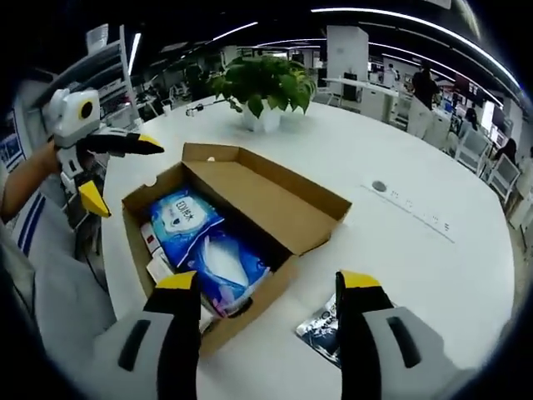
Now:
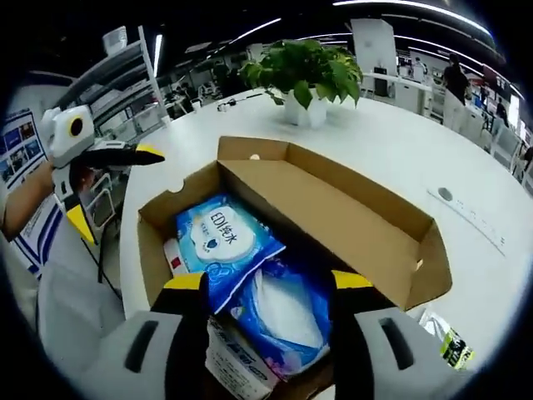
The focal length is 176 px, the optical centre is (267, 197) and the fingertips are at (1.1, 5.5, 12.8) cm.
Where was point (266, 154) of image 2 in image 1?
[220, 157]
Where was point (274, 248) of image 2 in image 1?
[216, 220]
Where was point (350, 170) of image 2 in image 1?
[283, 167]
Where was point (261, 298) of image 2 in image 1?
[207, 253]
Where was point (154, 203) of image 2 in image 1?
[134, 195]
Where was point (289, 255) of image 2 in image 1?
[229, 226]
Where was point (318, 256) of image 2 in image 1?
[248, 227]
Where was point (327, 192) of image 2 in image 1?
[263, 185]
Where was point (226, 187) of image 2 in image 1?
[189, 182]
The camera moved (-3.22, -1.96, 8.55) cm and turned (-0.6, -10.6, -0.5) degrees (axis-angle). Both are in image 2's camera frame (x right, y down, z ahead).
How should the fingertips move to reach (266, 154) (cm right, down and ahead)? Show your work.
Match in image 1: (220, 157)
Lens distortion: too large to triangulate
Depth ≈ 32.2 cm
Right of the camera = (x − centre x) × depth ÷ focal length = (266 − 267) × 32.2 ÷ 176 = -0.2 cm
Down from the camera = (y − centre y) × depth ÷ focal length = (154 − 197) × 32.2 ÷ 176 = -7.9 cm
From the fingertips = (right, down, depth) − fingertips = (-0.2, -7.9, 32.2) − (1.1, 5.5, 12.8) = (-1.3, -13.4, 19.4) cm
Would the fingertips close on that exact spot? no
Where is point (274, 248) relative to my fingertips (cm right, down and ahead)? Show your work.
Match in image 1: (216, 220)
Lens distortion: small
Corrected for the turn = (216, 220) rotated by (0.6, 10.6, 0.5) degrees = (250, 217)
Disparity in y = 217 − 248 = -31 px
Pixels from centre = 217 − 197 = 20 px
Depth = (focal length × move down − pixels from centre × move ahead) ÷ disparity = (176 × (-1.96) − 20 × 8.55) ÷ (-31) = (-344.96 − 171) ÷ (-31) = -515.96 ÷ (-31) = 16.6 cm
Right of the camera ≈ 0.7 cm
Down from the camera ≈ 5.0 cm
From the fingertips = (right, down, depth) − fingertips = (0.7, 5.0, 16.6) − (1.1, 5.5, 12.8) = (-0.4, -0.5, 3.8) cm
Would the fingertips close on that exact spot? no
